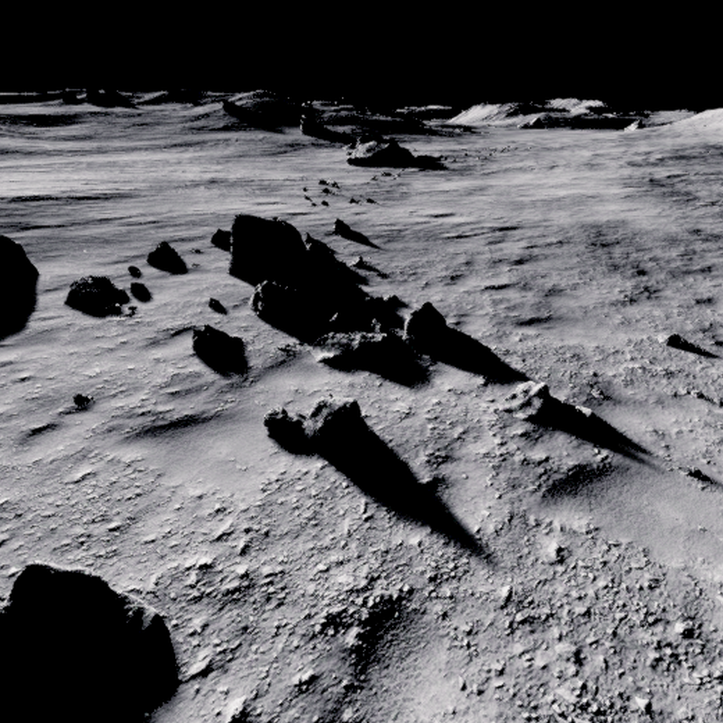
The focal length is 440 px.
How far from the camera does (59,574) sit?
280cm

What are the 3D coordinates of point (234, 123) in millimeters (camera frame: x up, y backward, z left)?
(40818, -75368, 21435)

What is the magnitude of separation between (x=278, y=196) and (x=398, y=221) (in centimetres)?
802

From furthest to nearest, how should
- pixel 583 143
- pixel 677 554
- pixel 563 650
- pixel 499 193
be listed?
pixel 583 143, pixel 499 193, pixel 677 554, pixel 563 650

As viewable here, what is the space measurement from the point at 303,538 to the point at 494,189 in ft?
76.3

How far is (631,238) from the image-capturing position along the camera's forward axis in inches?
514

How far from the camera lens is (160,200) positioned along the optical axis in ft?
66.3

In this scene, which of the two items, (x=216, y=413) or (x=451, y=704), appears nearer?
(x=451, y=704)

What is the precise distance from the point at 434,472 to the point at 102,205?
2046 cm

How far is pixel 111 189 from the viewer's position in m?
23.2

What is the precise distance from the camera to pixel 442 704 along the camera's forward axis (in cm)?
252

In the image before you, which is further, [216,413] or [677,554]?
[216,413]

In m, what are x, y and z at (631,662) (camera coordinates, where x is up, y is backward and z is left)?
(-1.79, -2.65, -1.62)

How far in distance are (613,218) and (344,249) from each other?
10.7m

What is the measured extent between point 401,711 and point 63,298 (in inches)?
368

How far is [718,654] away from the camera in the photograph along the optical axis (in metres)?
2.67

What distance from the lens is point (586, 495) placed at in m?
3.86

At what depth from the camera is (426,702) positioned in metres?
2.53

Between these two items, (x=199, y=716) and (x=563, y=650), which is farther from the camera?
(x=563, y=650)

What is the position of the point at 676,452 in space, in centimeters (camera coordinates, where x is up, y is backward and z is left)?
(-92, -434, -320)

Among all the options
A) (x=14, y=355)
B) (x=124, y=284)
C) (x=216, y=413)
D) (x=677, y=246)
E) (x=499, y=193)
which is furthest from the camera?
(x=499, y=193)

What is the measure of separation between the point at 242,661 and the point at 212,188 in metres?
24.9

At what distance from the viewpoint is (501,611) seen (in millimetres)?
2973
